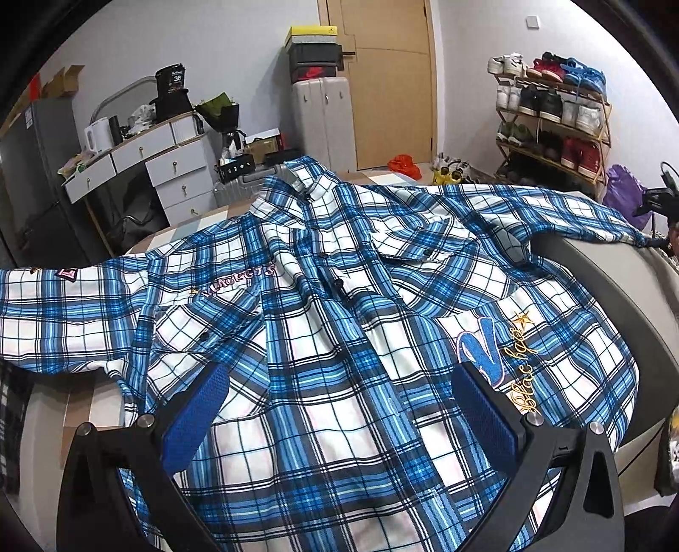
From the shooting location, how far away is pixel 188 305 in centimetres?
26.9

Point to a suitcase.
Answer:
(323,119)

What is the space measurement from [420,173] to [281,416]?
1828 millimetres

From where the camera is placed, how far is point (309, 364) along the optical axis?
0.701 feet

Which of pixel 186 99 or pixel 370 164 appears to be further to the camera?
pixel 370 164

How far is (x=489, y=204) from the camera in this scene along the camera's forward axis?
1.124ft

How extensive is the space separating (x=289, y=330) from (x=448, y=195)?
0.356 metres

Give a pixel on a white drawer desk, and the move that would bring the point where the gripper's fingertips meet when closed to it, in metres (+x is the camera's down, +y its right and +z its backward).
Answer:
[170,170], offset (-0.634, -0.841, -0.881)

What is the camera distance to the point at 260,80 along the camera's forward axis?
1192mm

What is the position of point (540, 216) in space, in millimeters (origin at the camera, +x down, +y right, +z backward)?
(-99, 270, -266)

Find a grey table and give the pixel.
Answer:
(594, 271)

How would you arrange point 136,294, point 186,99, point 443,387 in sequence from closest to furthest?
point 443,387 → point 136,294 → point 186,99

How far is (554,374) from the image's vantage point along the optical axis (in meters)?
0.168

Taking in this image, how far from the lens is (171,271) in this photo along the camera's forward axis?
0.312 meters

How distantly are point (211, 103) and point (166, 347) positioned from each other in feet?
4.413

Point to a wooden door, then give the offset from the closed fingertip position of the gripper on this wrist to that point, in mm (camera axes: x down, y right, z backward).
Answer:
(391, 85), offset (-1517, 377, -1315)

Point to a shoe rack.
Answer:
(554, 123)

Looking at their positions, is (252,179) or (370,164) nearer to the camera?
(252,179)

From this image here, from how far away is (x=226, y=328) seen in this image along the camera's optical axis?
245mm

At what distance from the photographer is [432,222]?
0.341m

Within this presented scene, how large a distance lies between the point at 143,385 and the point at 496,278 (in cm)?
39.5

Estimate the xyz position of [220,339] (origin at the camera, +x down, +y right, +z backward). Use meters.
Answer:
(0.049, -0.116, -0.235)
